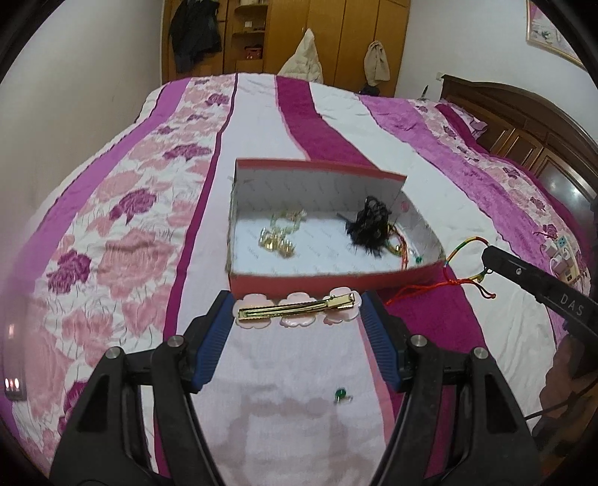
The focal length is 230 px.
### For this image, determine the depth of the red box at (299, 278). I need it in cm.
21.8

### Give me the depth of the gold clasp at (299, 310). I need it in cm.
10.9

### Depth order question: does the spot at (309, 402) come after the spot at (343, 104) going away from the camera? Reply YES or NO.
NO

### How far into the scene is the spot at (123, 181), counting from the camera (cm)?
37.0

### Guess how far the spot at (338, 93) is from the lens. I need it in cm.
104.5

